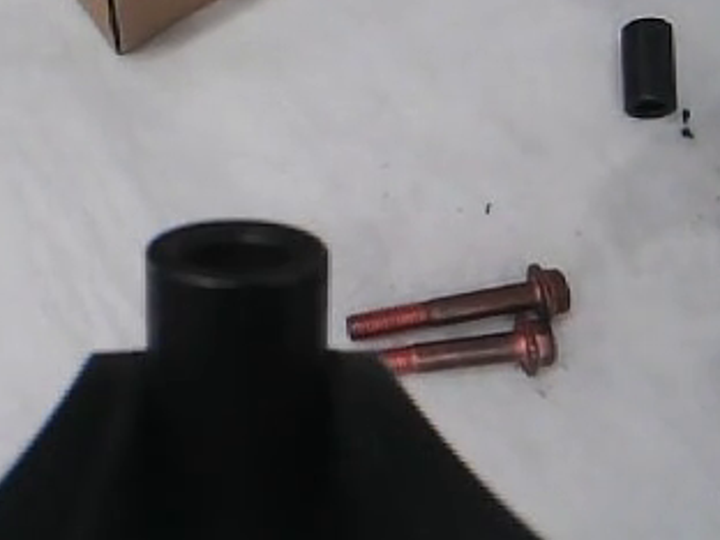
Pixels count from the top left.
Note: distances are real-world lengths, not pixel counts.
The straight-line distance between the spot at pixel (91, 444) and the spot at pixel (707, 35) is 38.0cm.
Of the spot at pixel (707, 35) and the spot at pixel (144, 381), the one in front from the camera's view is the spot at pixel (144, 381).
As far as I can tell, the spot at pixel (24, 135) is 38.6cm from the camera.
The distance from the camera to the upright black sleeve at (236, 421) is 10.5cm.
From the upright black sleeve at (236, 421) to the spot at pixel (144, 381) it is 1.0cm.
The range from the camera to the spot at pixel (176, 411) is 10.6cm.
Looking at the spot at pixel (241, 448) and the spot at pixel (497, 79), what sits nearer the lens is the spot at pixel (241, 448).
